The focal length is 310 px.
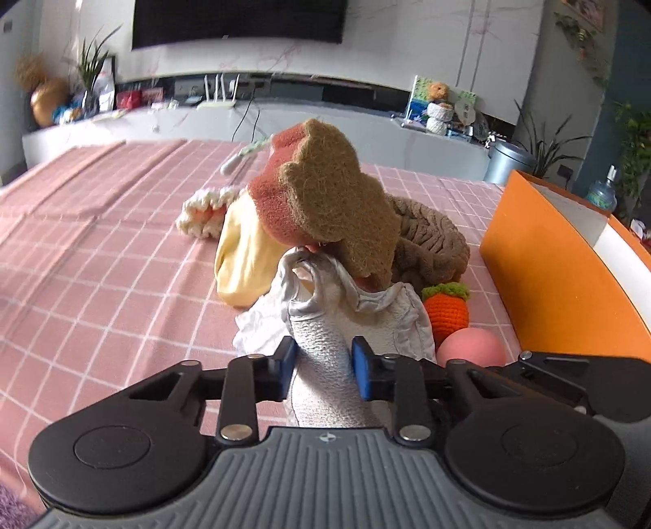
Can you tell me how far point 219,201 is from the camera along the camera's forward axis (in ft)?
0.893

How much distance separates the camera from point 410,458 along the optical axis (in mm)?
51

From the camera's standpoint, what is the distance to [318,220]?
150mm

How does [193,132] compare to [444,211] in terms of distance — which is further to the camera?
[193,132]

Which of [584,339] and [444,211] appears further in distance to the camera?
[444,211]

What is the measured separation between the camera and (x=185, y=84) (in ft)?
4.434

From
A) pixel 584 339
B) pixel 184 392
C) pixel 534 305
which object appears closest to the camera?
pixel 184 392

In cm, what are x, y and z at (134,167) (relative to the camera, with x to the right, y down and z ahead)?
(-33.6, -18.2, 42.7)

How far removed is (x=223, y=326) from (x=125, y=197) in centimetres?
28.0

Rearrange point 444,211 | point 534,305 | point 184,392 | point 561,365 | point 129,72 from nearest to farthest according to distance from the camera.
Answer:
point 184,392 → point 561,365 → point 534,305 → point 444,211 → point 129,72

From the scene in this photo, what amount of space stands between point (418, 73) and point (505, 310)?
62.58 inches

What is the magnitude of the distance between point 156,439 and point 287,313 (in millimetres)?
88

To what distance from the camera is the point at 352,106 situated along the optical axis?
1.507 metres

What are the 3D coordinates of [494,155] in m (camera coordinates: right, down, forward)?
(0.851, -0.597, 1.292)

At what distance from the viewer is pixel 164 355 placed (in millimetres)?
189

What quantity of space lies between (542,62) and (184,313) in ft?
7.254

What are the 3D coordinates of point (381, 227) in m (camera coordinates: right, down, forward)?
(0.034, -0.029, 0.189)

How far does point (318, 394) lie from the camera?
123 millimetres

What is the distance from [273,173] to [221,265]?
0.403 ft

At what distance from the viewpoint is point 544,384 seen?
10.9 cm

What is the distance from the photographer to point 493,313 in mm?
269

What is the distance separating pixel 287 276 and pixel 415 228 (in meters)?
0.214

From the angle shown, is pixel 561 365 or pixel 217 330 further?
pixel 217 330
